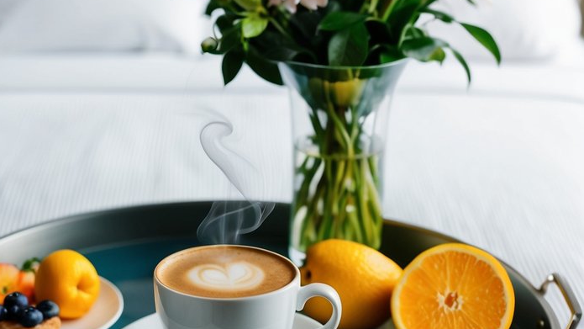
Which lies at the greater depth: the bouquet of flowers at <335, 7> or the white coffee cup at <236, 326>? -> The bouquet of flowers.
